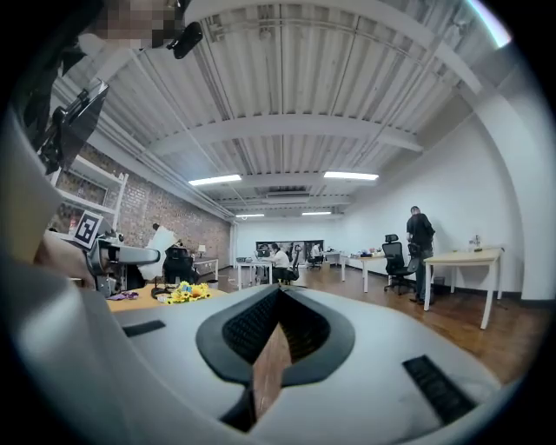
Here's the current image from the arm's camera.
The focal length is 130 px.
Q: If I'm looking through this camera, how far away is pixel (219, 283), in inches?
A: 135.3 inches.
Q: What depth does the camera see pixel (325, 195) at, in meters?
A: 5.020 meters.
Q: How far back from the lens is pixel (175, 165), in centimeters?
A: 269.8 centimeters.
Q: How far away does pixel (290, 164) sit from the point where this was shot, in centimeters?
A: 305.8 centimeters.
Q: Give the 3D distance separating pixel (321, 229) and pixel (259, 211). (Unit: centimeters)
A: 288.7 centimeters.
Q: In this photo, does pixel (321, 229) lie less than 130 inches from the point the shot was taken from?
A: Nope.
